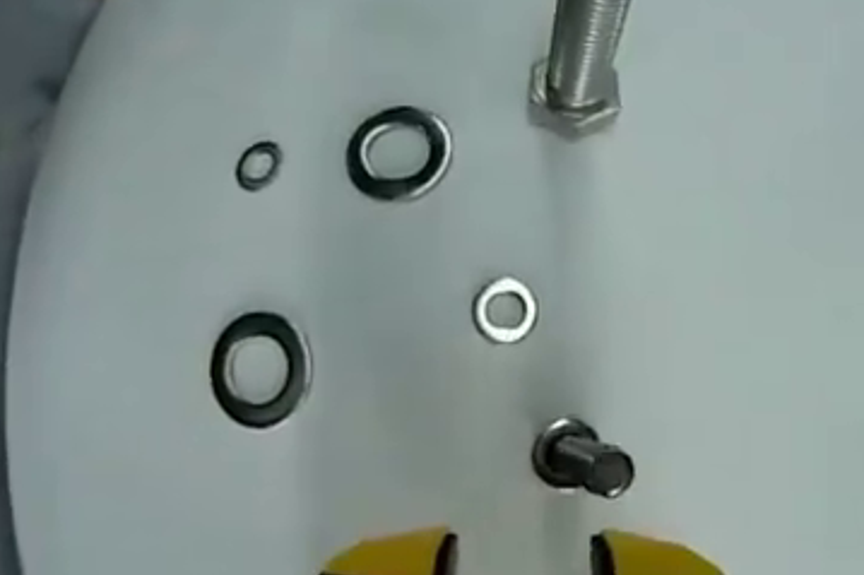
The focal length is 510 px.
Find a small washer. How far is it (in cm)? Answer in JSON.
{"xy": [509, 287], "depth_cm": 15.1}
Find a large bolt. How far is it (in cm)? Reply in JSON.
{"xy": [576, 78], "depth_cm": 13.9}
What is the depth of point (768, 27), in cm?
17.8
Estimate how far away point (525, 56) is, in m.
0.170
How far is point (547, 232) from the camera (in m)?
0.155
